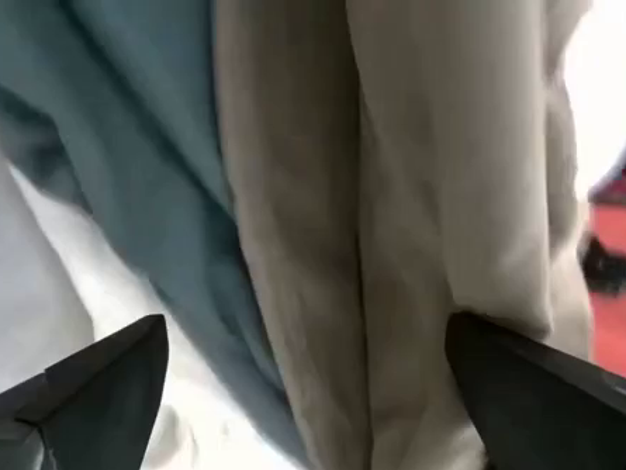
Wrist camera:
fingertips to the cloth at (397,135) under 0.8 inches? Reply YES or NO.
NO
